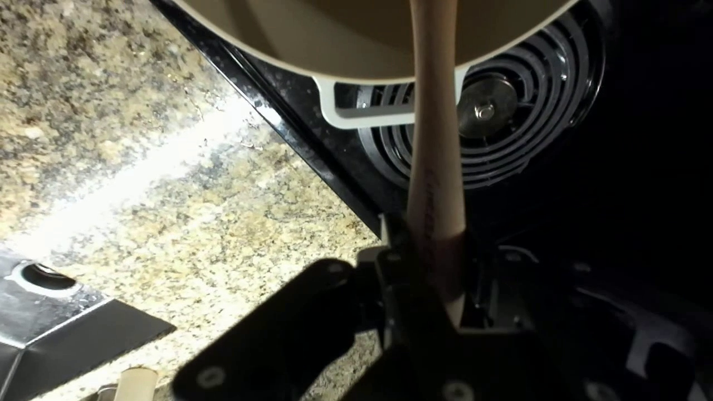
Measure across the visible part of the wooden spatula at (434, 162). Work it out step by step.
Real size ≈ 1.8 cm
Opposite edges: (412, 162), (460, 162)
Size in the image = 460 - 412 = 48 px
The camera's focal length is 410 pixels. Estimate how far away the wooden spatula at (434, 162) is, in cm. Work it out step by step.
Depth = focal length * real size / size in the image = 410 * 1.8 / 48 = 15.4 cm
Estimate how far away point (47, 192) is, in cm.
44.5
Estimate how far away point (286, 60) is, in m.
0.199
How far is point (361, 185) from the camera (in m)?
0.424
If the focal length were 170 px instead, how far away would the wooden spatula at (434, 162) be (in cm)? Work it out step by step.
Depth = focal length * real size / size in the image = 170 * 1.8 / 48 = 6.4 cm
